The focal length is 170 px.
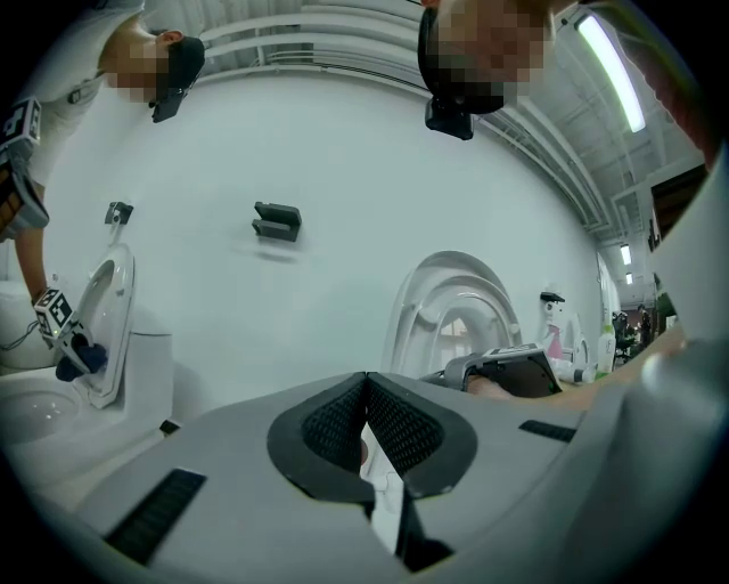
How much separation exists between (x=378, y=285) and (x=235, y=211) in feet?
2.381

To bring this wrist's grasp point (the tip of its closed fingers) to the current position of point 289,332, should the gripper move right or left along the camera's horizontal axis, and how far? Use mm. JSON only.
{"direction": "left", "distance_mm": 291}

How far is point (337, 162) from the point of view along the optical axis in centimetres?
74.6

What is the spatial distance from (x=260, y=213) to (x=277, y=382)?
0.671 meters

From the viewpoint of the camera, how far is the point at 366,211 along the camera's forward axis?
733 mm

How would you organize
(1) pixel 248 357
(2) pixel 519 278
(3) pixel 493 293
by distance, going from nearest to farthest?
(3) pixel 493 293 → (1) pixel 248 357 → (2) pixel 519 278

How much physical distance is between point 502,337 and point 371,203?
728mm

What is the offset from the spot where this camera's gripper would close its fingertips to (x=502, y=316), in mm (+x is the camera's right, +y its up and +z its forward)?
(394, -23, 310)

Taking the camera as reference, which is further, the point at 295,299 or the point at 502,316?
the point at 295,299

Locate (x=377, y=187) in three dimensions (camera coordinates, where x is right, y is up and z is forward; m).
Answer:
(0.063, 0.499, 0.763)

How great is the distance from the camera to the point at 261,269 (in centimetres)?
62.4

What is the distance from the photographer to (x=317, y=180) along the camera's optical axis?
2.338ft

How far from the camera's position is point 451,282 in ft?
1.246

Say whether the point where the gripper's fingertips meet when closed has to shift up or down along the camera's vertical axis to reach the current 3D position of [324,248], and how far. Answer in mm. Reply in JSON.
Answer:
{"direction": "up", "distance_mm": 226}

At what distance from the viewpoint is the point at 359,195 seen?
2.424 ft

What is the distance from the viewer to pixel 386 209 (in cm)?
75.3

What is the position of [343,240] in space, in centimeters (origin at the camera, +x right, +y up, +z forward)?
(-8.9, 21.0, 69.7)

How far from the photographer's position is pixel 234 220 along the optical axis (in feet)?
2.045

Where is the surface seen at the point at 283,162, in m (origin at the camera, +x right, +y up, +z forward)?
(-0.406, 0.638, 0.695)

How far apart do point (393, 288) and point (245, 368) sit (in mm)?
682

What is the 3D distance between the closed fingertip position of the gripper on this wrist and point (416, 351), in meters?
0.247

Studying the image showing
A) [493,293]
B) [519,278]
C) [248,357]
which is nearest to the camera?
[493,293]

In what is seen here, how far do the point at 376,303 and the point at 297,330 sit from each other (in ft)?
1.057

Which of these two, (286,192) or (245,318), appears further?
(286,192)

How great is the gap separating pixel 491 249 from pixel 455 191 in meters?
0.401

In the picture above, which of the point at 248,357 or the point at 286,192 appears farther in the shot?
the point at 286,192

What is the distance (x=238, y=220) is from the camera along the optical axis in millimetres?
627
